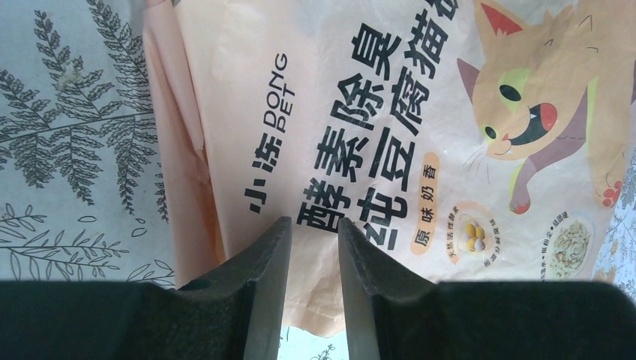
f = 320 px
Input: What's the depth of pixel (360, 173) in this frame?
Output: 158 mm
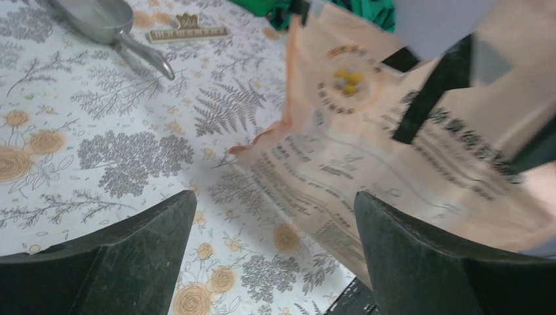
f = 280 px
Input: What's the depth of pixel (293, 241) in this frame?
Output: 401 mm
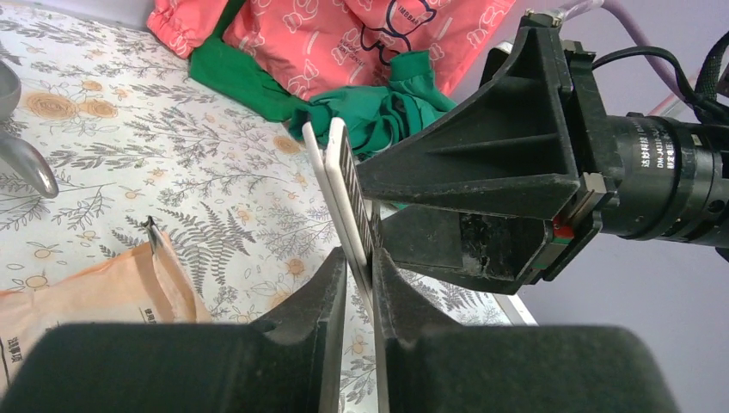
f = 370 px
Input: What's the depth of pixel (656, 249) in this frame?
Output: 524 mm
